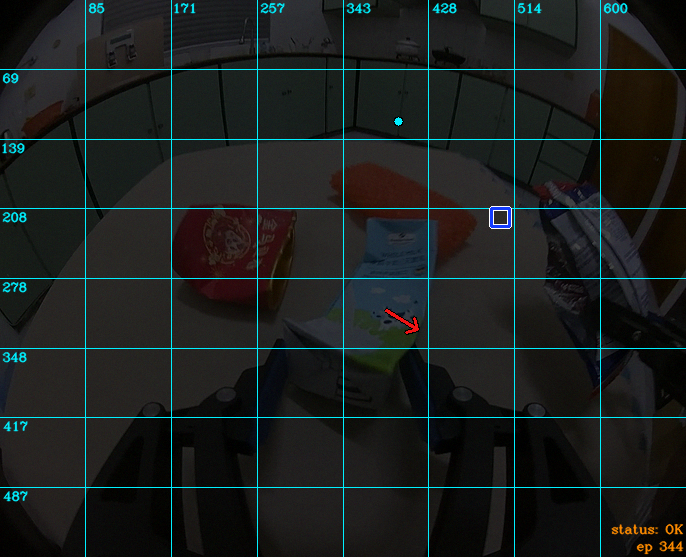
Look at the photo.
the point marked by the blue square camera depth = 0.247 m
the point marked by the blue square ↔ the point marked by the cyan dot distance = 2.184 m
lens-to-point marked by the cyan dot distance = 1.965 m
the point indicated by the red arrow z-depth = 0.112 m
